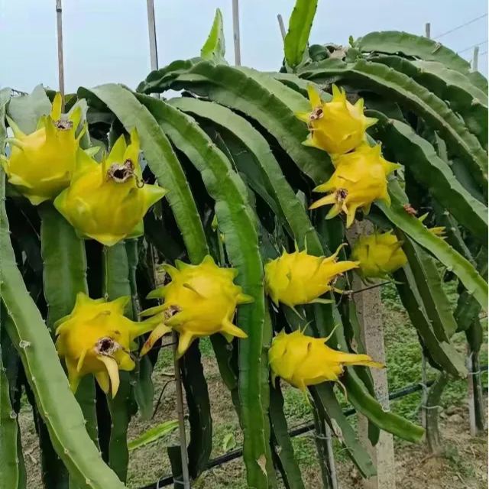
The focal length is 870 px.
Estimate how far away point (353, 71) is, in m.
1.49
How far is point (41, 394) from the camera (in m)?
1.09
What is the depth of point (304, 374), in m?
1.24
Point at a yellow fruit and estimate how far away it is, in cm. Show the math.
Location: (109, 195)
Edge pixels: (83, 236), (138, 138)
Apparent size = √((138 − 83)² + (236 − 138)²) = 112 px
Physical size ≈ 15.0 cm
Distance from the camera = focal length × physical size / apparent size = 870 × 15.0 / 112 = 116.5 cm
